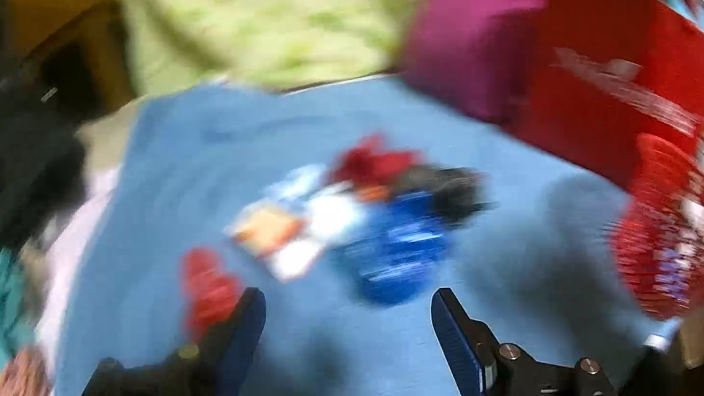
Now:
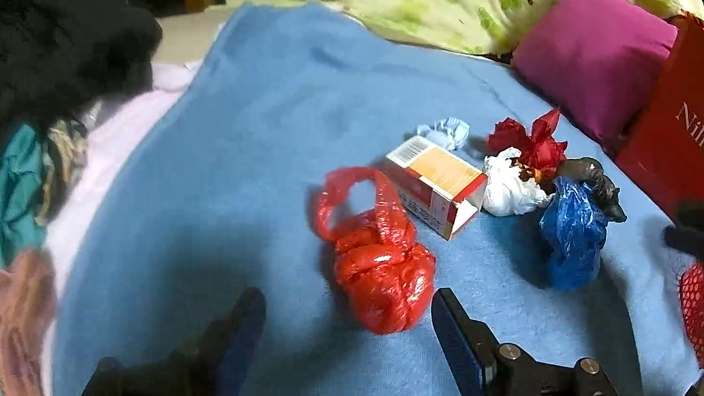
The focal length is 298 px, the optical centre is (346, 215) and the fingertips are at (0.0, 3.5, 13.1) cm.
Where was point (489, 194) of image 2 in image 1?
[318, 232]
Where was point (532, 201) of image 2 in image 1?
[375, 222]
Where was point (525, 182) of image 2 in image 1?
[366, 206]
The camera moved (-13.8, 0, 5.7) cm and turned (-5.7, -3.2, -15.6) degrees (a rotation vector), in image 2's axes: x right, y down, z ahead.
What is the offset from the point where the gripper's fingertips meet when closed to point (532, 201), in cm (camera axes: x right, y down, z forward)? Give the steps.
Same point in image 1: (375, 222)
Lens distortion: too large to triangulate
Estimated depth: about 24.0 cm
Right of the camera: about 17.4 cm
Down from the camera: about -1.3 cm
From the fingertips = (right, down, depth) - fingertips = (17.4, -1.3, 24.0) - (0.0, 3.5, 13.1) = (17.4, -4.8, 10.9) cm
Would the fingertips close on that exact spot? no
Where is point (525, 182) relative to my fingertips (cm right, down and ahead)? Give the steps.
Same point in image 1: (366, 206)
Lens distortion: too large to triangulate
Estimated depth: about 24.6 cm
Right of the camera: about 17.0 cm
Down from the camera: about -3.1 cm
From the fingertips = (right, down, depth) - fingertips = (17.0, -3.1, 24.6) - (0.0, 3.5, 13.1) = (17.0, -6.6, 11.5) cm
Would the fingertips close on that exact spot? no
